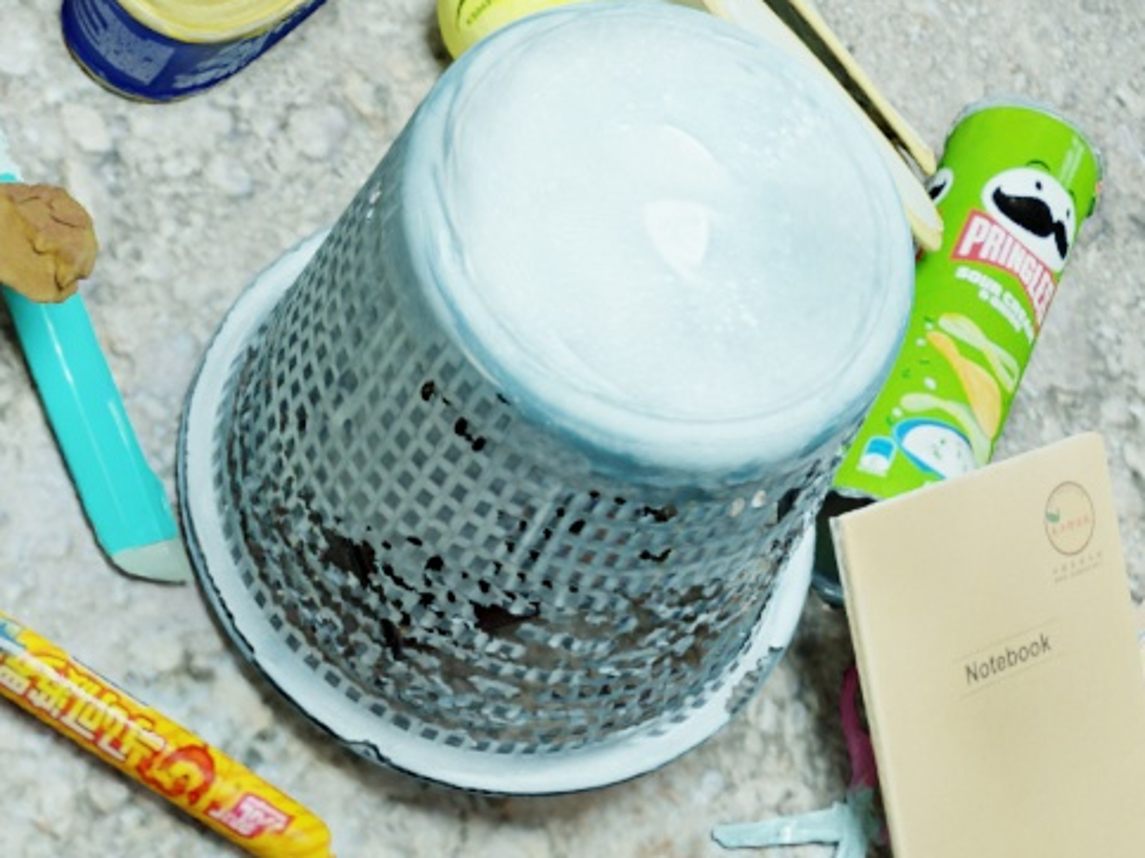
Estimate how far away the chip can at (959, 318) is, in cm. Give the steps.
Edge pixels: (1043, 107), (913, 490)
Real size across the view ≈ 16.4 cm
Size in the image = √((1043 − 913)² + (490 − 107)²) = 404 px
Focal length ≈ 2180 px
Depth = focal length × real size / size in the image = 2180 × 16.4 / 404 = 88.5 cm
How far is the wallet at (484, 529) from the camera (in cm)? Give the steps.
Edge pixels: (253, 522), (705, 522)
Real size across the view ≈ 16.1 cm
Size in the image = 705 − 253 = 452 px
Depth = focal length × real size / size in the image = 2180 × 16.1 / 452 = 77.7 cm
